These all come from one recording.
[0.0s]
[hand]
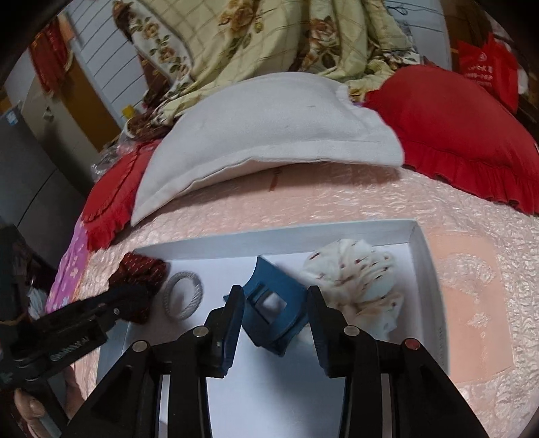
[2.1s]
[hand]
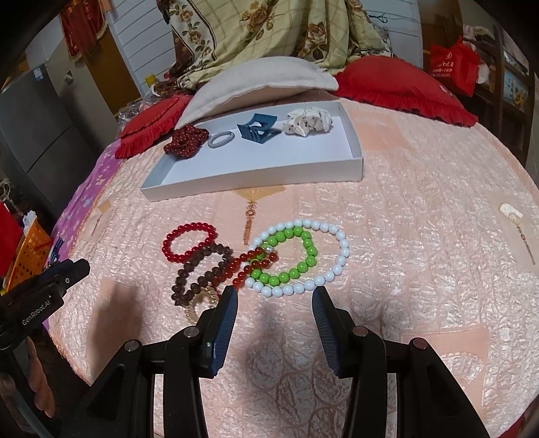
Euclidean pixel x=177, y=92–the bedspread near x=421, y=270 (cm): 108
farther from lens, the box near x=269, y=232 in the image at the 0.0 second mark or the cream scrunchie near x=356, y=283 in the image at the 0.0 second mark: box
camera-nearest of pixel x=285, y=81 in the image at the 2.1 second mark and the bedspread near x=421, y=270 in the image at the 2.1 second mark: bedspread near x=421, y=270 in the image at the 2.1 second mark
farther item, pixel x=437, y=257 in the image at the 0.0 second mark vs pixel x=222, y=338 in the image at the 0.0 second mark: pixel x=437, y=257 in the image at the 0.0 second mark
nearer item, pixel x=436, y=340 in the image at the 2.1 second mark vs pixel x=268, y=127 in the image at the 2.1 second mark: pixel x=436, y=340 in the image at the 2.1 second mark
